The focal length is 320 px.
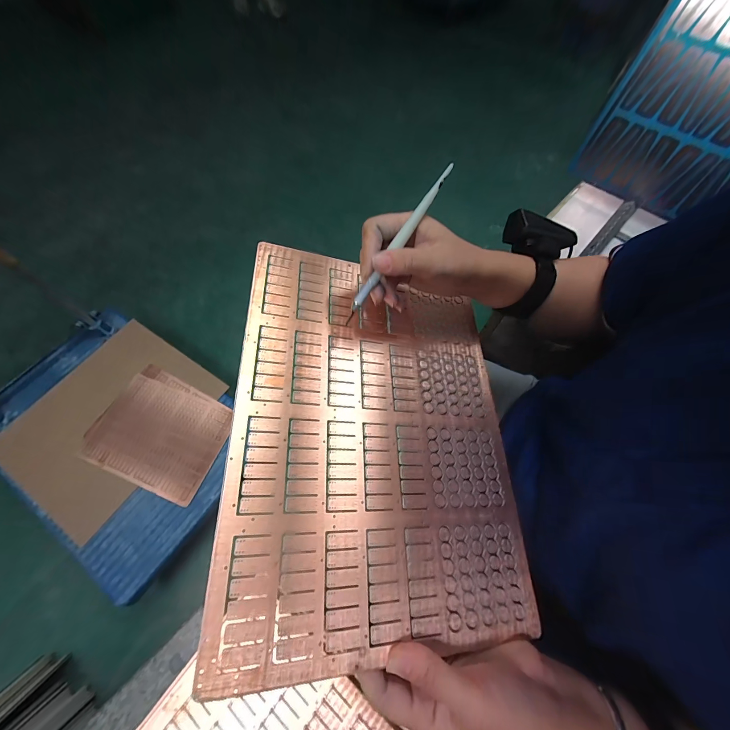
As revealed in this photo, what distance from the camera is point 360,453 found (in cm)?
25.9

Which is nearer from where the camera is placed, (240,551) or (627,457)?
(240,551)

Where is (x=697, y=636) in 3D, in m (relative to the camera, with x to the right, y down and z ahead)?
(0.178, 0.146, 0.172)

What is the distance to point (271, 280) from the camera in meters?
0.30

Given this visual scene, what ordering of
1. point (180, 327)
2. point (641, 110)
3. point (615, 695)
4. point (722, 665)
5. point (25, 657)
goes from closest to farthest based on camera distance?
point (722, 665) < point (615, 695) < point (641, 110) < point (25, 657) < point (180, 327)

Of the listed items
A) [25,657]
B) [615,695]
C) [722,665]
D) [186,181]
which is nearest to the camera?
[722,665]

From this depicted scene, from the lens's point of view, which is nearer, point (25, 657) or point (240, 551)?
point (240, 551)

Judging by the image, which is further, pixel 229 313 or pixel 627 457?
pixel 229 313

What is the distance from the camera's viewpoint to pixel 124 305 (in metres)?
1.07

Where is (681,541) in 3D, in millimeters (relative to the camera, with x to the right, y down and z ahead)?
(183, 102, 186)

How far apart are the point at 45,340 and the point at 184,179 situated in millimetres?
861

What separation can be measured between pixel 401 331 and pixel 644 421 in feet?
0.67

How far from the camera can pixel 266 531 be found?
0.21 meters

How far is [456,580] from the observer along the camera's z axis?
0.799 feet

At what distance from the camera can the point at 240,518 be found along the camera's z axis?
0.21m

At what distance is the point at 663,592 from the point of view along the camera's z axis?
190 mm

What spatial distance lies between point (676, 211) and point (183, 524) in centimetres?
121.9

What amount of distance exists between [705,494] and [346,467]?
0.717 feet

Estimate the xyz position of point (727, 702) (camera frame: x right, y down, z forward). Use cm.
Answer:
(18.4, 17.2, 16.4)

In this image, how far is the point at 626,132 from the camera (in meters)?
0.63

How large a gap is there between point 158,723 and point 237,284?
117.1cm

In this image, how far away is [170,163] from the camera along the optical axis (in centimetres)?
137.7

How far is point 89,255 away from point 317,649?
58.32 inches
